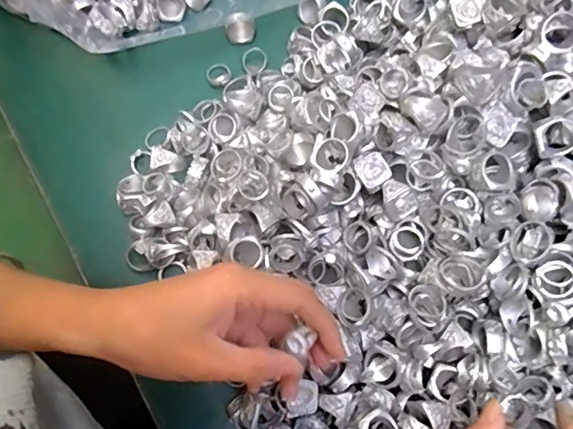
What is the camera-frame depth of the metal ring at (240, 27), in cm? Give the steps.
Edge pixels: (240, 12), (240, 45)
Real size parallel to the image plane ≈ 2.8 cm
Size in the image = 45 - 12 = 33 px
Focal length ≈ 510 px
Depth = focal length * real size / size in the image = 510 * 2.8 / 33 = 43.3 cm
